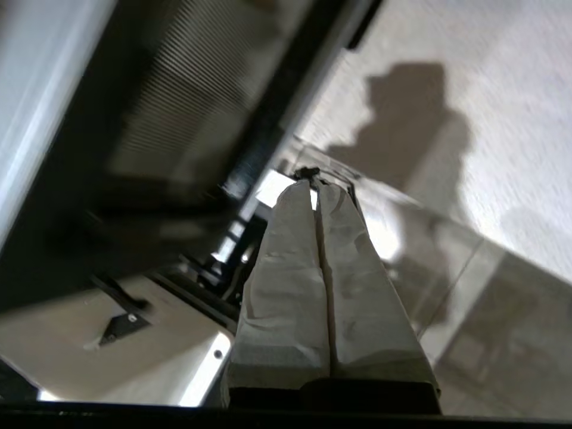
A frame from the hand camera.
- What's the z-distance of the point at column 442, row 123 from the camera?
- About 14.0 in.
- Give the 3D distance separating the point at column 416, row 55 and the point at column 527, row 230.
- About 7.5 in.
- Now find how far the point at column 463, row 118 is from the point at column 442, row 123.
- About 0.7 in.
- Where along the depth axis is the point at column 465, row 110, counting from the camera?
- About 13.8 in.
